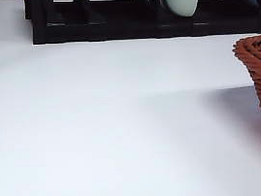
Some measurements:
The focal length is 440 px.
**Tell me how far into the scene the surface at (143, 80) sits, measured from the camera. (Unit: inches)**
19.2 inches

**Between the surface at (247, 176) and the surface at (176, 16), which is nearer the lens?**
the surface at (247, 176)

**What is the depth value of the surface at (57, 182)? (Unit: inches)**
12.4 inches

